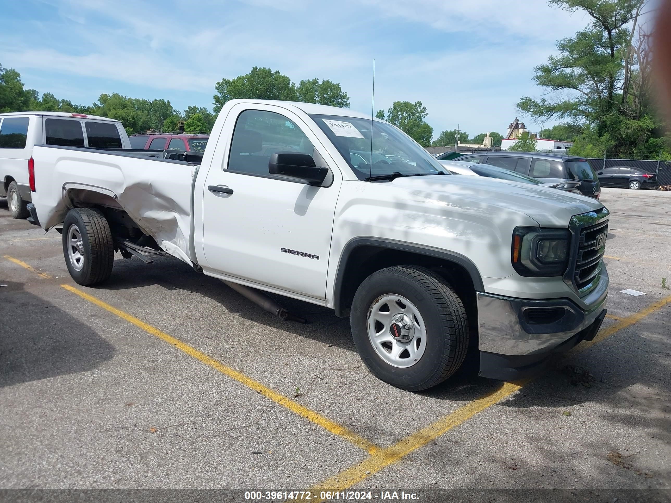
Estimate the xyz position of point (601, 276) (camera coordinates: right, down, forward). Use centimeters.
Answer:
(208, 20, 430)

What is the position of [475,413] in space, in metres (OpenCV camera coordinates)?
(0.95, 1.10, 3.72)

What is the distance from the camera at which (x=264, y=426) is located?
11.3 feet

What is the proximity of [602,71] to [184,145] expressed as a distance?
115ft

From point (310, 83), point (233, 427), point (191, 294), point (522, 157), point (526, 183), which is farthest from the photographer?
point (522, 157)

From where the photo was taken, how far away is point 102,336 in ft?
16.1

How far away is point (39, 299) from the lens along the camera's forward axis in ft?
19.5

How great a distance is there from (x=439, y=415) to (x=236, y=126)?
3031 millimetres

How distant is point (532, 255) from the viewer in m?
3.45

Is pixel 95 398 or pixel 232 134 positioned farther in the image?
pixel 232 134

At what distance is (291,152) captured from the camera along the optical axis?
14.1ft

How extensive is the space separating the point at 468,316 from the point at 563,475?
47.5 inches

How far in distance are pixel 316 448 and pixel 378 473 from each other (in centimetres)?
42

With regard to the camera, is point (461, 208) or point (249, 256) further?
point (249, 256)

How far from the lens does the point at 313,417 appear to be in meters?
3.59

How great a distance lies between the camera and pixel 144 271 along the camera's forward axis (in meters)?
7.37

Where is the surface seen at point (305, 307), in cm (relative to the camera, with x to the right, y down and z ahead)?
(-32, 61, 593)

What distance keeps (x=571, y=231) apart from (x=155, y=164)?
383 cm

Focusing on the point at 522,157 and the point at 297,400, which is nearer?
the point at 297,400

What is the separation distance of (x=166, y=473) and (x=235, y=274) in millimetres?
2179

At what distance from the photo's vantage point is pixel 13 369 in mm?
4184

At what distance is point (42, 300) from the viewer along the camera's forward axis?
589cm

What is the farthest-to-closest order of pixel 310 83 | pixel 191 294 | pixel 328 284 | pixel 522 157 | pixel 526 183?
pixel 522 157 > pixel 310 83 > pixel 191 294 > pixel 526 183 > pixel 328 284
